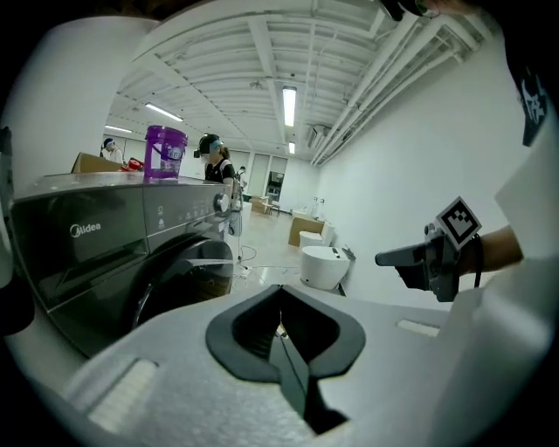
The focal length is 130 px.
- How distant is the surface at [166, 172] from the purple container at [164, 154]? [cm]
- 6.5 centimetres
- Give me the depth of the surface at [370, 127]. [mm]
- 1576 millimetres
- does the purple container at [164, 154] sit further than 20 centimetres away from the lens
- yes
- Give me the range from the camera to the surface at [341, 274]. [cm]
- 157.0 centimetres
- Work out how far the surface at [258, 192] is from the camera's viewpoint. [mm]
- 4708 millimetres
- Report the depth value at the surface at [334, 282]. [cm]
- 160.1 centimetres
